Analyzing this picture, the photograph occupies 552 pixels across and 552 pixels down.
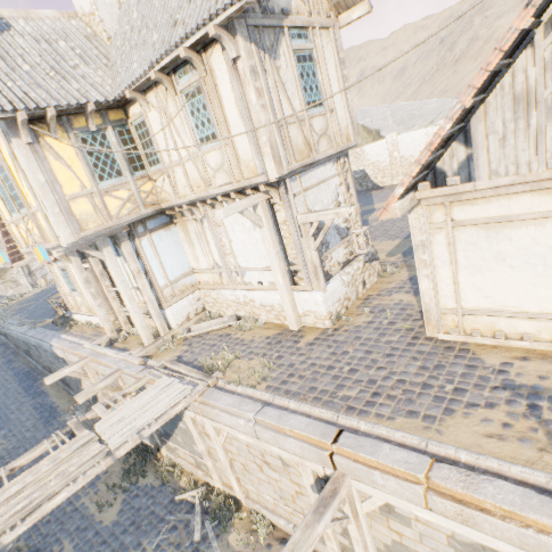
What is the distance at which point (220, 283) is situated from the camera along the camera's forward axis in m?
12.0

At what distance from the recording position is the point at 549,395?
567cm

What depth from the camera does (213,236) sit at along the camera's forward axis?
11102 millimetres

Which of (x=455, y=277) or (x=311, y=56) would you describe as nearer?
(x=455, y=277)

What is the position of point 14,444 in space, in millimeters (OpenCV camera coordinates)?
(-10901, 7015, 14095)

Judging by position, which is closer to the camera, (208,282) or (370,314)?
(370,314)

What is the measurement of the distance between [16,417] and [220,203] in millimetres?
14390

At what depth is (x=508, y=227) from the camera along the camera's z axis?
20.6 ft

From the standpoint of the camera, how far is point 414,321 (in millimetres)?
8711

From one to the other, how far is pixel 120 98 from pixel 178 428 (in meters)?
8.91

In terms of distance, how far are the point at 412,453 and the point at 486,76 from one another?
505cm

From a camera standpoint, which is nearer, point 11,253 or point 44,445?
point 44,445

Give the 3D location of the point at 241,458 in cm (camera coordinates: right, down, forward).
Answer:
(-79, 416, 798)

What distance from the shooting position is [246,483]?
332 inches

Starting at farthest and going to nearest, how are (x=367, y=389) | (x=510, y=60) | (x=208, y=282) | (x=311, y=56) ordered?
(x=208, y=282), (x=311, y=56), (x=367, y=389), (x=510, y=60)

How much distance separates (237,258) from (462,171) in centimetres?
640

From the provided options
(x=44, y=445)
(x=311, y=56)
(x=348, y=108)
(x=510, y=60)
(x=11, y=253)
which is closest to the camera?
(x=510, y=60)

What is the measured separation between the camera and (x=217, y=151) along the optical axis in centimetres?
883

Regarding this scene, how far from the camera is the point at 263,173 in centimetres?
824

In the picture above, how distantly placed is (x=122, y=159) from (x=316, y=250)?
598 centimetres

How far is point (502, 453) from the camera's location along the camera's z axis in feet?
16.2

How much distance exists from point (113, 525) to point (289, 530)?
5134mm

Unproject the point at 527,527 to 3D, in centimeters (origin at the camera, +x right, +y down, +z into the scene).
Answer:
(278, 280, 401)
